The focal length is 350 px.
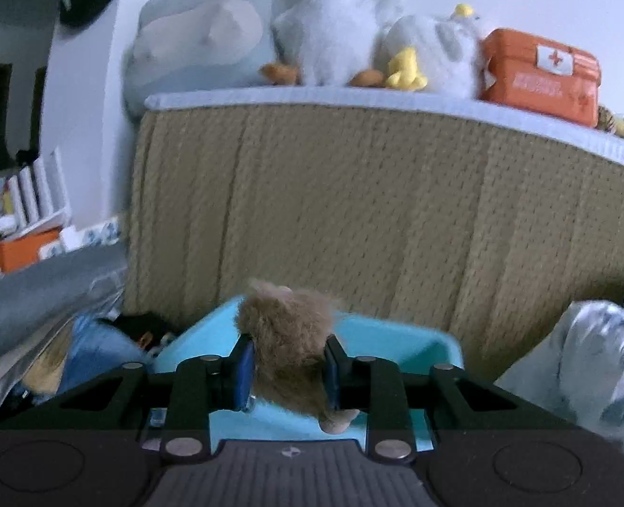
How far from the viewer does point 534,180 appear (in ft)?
1.188

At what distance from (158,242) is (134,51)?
0.313 meters

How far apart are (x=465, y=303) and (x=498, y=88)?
0.879ft

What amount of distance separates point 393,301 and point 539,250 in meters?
0.203

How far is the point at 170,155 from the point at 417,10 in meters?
0.405

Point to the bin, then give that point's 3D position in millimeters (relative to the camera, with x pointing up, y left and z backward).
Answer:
[387,338], at (-87, -78, -352)

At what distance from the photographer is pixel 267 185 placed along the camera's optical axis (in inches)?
17.55

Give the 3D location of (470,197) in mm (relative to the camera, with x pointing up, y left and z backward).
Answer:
(67, -190, -389)

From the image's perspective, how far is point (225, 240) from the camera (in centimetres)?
47.9

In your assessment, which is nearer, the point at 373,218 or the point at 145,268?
the point at 373,218

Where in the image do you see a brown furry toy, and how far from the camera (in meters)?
(289,348), 0.122 meters

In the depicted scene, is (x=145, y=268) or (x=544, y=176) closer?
(x=544, y=176)

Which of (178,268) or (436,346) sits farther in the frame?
(178,268)

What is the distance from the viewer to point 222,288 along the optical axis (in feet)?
1.626

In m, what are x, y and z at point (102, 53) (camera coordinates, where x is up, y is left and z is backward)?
(0.364, 0.366, -0.475)

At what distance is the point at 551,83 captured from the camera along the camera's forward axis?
1.059ft

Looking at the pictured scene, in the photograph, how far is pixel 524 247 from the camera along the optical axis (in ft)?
1.248

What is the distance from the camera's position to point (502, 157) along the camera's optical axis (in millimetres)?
367

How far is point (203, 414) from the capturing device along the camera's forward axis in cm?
6.4
